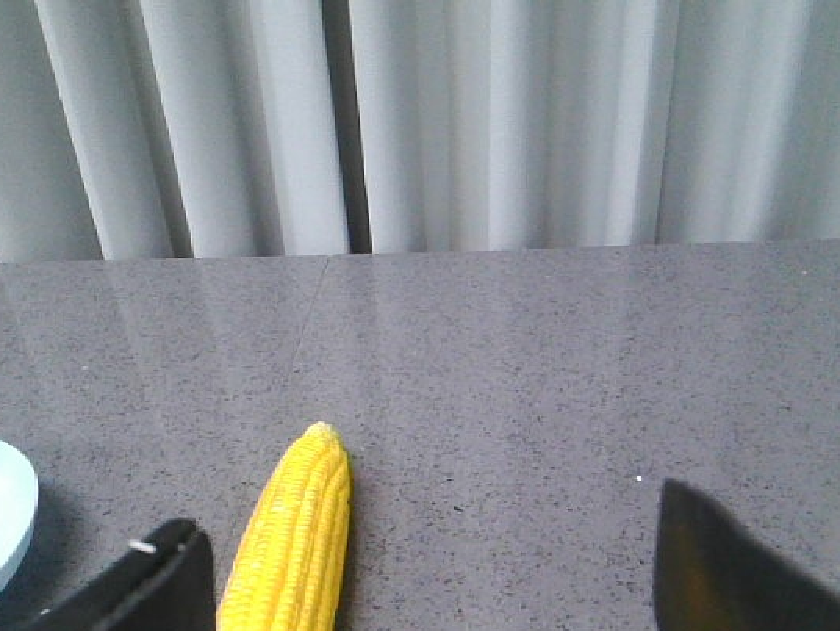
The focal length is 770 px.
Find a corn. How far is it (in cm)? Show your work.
Pixel: (283, 586)
Endpoints: (234, 561), (339, 580)
Size in the image = sqrt((339 - 234)**2 + (580 - 561)**2) = 107 px
Actual size ~ 4.8 cm
Distance = focal length * actual size / size in the image = 770 * 4.8 / 107 = 34.5 cm
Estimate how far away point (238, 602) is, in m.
0.320
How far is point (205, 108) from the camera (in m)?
0.690
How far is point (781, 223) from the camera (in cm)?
73.6
